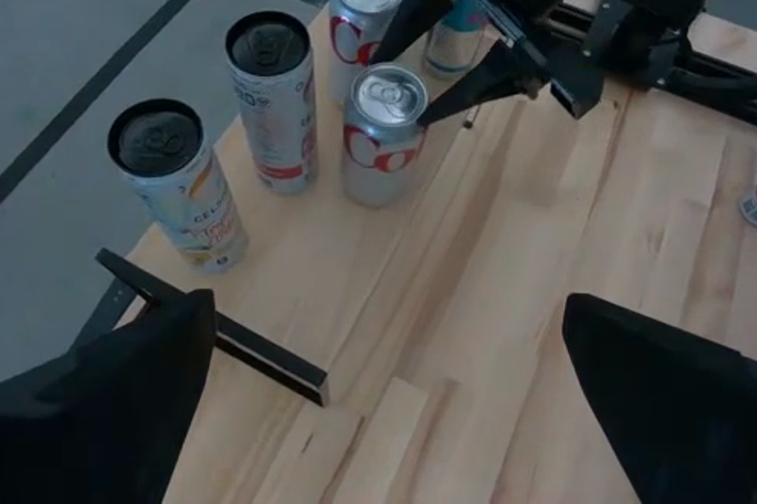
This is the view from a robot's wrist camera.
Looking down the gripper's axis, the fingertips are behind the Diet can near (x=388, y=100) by 25.2 cm.
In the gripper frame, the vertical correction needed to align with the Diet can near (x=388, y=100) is 2.6 cm up.
